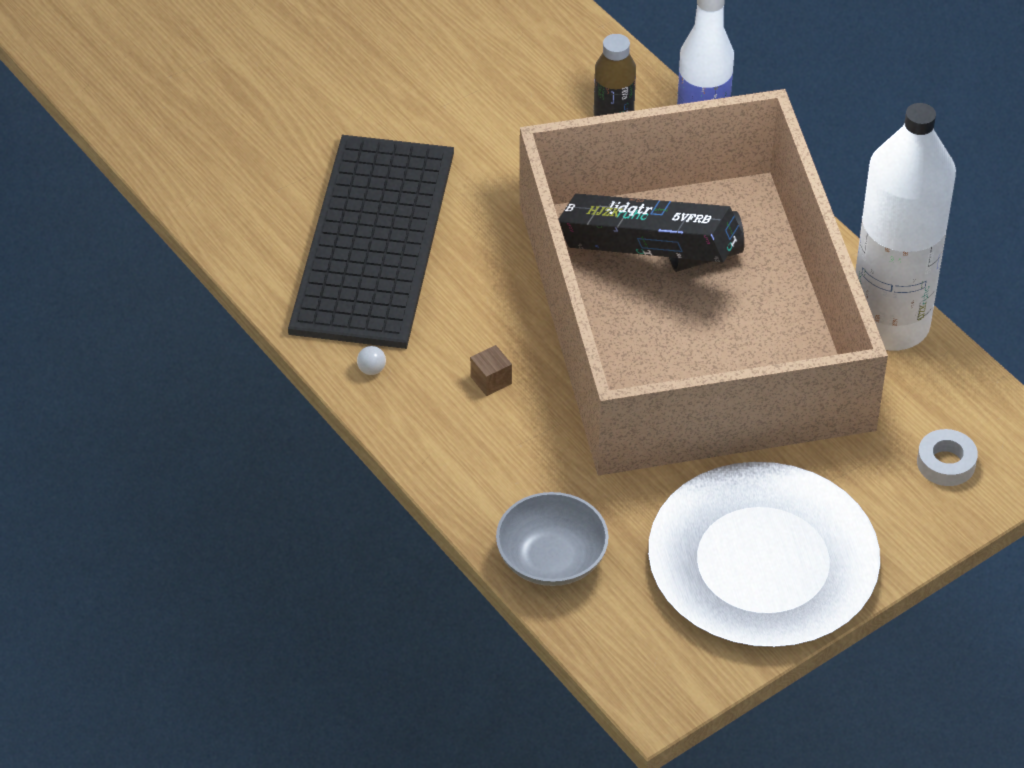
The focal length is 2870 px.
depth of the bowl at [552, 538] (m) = 2.9
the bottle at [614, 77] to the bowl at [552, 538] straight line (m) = 0.6
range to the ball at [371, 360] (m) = 3.0
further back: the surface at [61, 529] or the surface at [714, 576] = surface at [61, 529]
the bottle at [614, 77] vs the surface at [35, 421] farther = surface at [35, 421]
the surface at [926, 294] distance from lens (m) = 3.0
